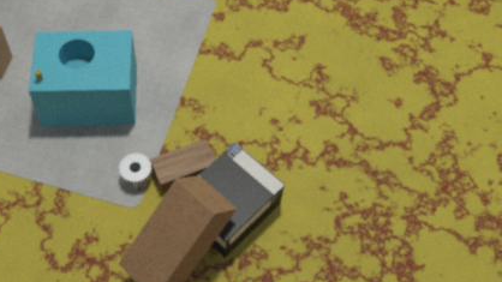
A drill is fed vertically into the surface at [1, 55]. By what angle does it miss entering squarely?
~90°

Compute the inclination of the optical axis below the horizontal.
~60°

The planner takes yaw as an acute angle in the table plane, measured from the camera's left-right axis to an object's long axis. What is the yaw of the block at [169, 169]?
~25°

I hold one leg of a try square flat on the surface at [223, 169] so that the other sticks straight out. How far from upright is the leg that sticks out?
~0°

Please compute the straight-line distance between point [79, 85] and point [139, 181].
~4.2 in

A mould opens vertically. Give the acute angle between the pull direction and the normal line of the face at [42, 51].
~0°

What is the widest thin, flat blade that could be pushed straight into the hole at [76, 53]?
~1.4 in

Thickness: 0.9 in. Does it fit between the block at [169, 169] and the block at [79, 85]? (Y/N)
Y

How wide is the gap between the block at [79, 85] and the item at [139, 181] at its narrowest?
~1.7 in

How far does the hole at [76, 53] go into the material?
~1.1 in

